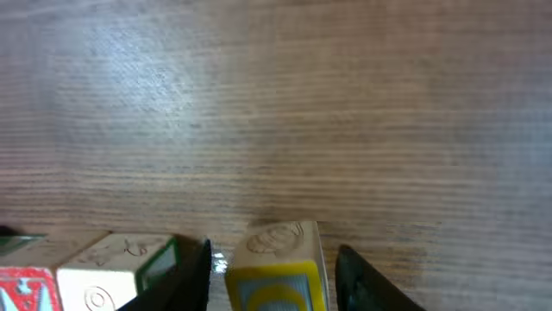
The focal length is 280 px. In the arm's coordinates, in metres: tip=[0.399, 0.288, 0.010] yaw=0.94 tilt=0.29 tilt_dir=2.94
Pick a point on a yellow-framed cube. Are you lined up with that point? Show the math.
Yellow-framed cube: pixel (276, 268)
Where the gripper would land: (272, 257)
Error right in the image ≈ 0.003 m
Error up in the image ≈ 0.007 m (as if seen from straight overhead; perspective puts the point's pixel below the landing spot)
Image right, in the arm's axes = (cos(yaw), sin(yaw)) = (cos(0.94), sin(0.94)) = (0.590, 0.808)
Image up, in the arm's axes = (-sin(yaw), cos(yaw)) = (-0.808, 0.590)
Move = error right × image right + error up × image up = 0.003 × (0.590, 0.808) + 0.007 × (-0.808, 0.590) = (-0.004, 0.007) m
Goal = tip + move = (0.399, 0.288) + (-0.004, 0.007) = (0.395, 0.295) m
Length of the move = √((-0.004)² + 0.007²) = 0.008 m
Lined up (within 0.02 m)? 0.008 < 0.02, so yes
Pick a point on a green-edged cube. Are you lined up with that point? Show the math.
Green-edged cube: pixel (121, 268)
Where the gripper would land: (272, 257)
Error right in the image ≈ -0.051 m
Error up in the image ≈ -0.004 m
Image right, in the arm's axes = (cos(yaw), sin(yaw)) = (cos(0.94), sin(0.94)) = (0.590, 0.808)
Image up, in the arm's axes = (-sin(yaw), cos(yaw)) = (-0.808, 0.590)
Move = error right × image right + error up × image up = -0.051 × (0.590, 0.808) + (-0.004) × (-0.808, 0.590) = (-0.027, -0.044) m
Goal = tip + move = (0.399, 0.288) + (-0.027, -0.044) = (0.372, 0.244) m
Length of the move = √((-0.027)² + (-0.044)²) = 0.052 m
Lined up (within 0.02 m)? 0.052 ≥ 0.02, so no
